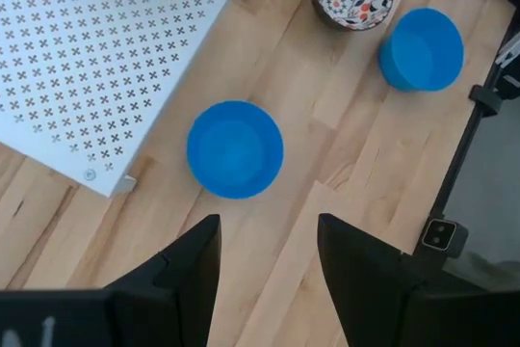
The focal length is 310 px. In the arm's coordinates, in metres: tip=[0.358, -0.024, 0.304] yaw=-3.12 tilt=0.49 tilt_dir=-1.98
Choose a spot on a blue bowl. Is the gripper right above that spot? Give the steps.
Blue bowl: pixel (235, 141)
Spot straight below the gripper: (201, 213)
Offset right in the image ≈ 0.045 m
Offset up in the image ≈ 0.096 m
Image right, in the arm's axes = (cos(yaw), sin(yaw)) = (cos(-3.12), sin(-3.12)) = (-1.000, -0.022)
Image up, in the arm's axes = (-sin(yaw), cos(yaw)) = (0.022, -1.000)
Move = offset right × image right + offset up × image up = 0.045 × (-1.000, -0.022) + 0.096 × (0.022, -1.000) = (-0.043, -0.097) m
Target = tip + move = (0.358, -0.024) + (-0.043, -0.097) = (0.315, -0.121) m
Distance to move = √((-0.043)² + (-0.097)²) = 0.106 m
Lined up (within 0.02 m)? 0.106 ≥ 0.02, so no
